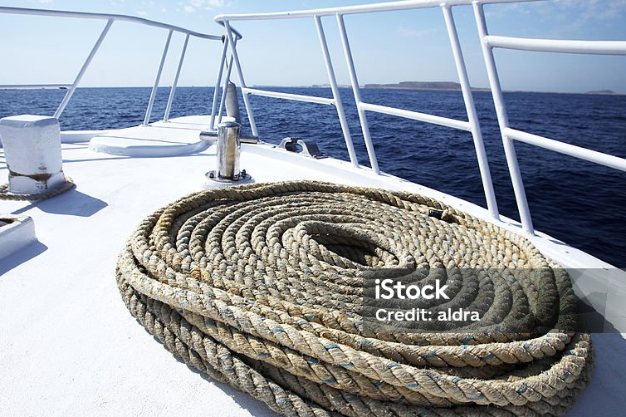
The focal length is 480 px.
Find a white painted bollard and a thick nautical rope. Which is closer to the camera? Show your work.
White painted bollard: at (31, 152), depth ~ 188.9 cm
Thick nautical rope: at (326, 331), depth ~ 103.1 cm
Compare the depths: 103.1 < 188.9
Closer to the camera: thick nautical rope
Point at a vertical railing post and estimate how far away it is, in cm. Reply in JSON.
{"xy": [502, 123], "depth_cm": 156.4}
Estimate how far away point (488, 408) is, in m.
0.946
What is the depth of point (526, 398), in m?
0.936
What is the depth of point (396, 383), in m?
0.937
